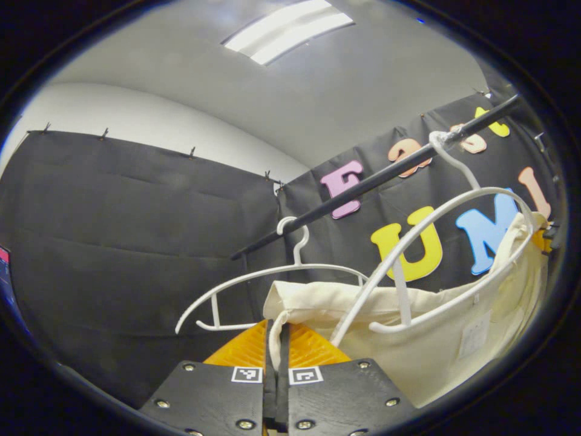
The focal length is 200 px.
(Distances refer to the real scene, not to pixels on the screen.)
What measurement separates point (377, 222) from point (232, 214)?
0.771 metres

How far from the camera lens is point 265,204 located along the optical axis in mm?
1276

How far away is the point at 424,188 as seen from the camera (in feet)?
2.403

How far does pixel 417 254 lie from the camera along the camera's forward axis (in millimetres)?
647

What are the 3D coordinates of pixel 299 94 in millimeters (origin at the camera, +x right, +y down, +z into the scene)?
(120, -1349, 1509)

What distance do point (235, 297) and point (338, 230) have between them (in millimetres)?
642

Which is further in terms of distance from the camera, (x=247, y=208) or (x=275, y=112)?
(x=275, y=112)

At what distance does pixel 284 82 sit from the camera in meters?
1.370

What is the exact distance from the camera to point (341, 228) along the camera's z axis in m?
0.986

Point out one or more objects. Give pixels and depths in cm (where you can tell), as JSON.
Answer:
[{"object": "cream garment", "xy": [421, 345]}, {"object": "white hanger", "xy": [433, 242]}, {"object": "dark rail", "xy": [373, 178], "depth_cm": 23.7}, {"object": "paper-like tag", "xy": [471, 336]}]

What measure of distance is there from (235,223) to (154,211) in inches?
17.57

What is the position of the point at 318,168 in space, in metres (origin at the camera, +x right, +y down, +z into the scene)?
(0.186, -0.375, 1.236)

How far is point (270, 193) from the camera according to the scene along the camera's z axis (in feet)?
4.507

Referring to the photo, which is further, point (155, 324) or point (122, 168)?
point (122, 168)

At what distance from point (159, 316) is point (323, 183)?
3.819ft

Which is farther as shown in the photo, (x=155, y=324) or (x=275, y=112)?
(x=275, y=112)

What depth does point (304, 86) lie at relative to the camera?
1.432 metres

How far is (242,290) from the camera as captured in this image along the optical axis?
2.783ft
